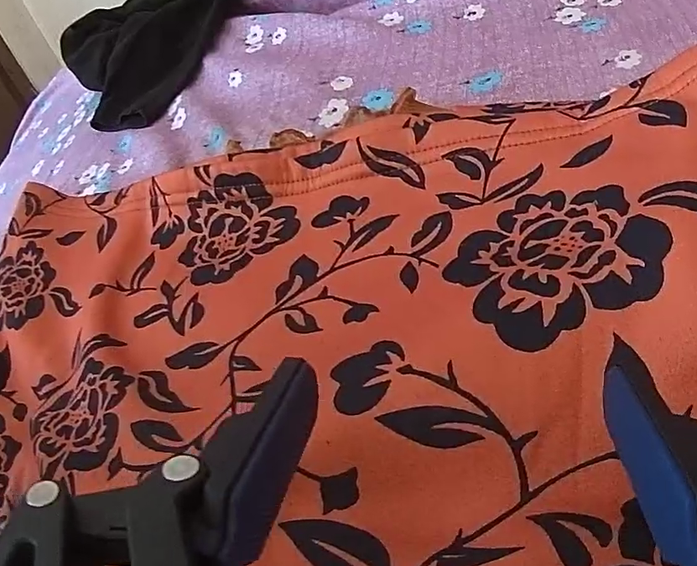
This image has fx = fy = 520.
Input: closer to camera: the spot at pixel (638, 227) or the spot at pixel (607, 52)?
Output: the spot at pixel (638, 227)
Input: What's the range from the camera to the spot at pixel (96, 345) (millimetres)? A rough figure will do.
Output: approximately 234 millimetres
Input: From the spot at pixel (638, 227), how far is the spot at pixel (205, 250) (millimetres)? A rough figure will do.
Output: approximately 217 millimetres
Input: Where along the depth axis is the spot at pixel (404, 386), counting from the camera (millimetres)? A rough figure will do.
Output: approximately 155 millimetres
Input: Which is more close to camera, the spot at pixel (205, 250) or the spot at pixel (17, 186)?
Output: the spot at pixel (205, 250)
